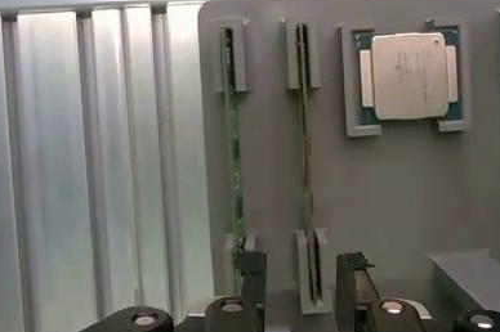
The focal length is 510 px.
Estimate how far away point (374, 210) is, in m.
0.269
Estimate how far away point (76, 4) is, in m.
0.269
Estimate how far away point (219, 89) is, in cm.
24.5
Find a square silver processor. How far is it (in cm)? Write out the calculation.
Location: (409, 66)
Edge pixels: (407, 34), (413, 119)
Apparent span = √((413 − 407)² + (119 − 34)²) = 85 px
True span ≈ 4.3 cm
Depth = focal length × true span / apparent span = 510 × 4.3 / 85 = 25.8 cm
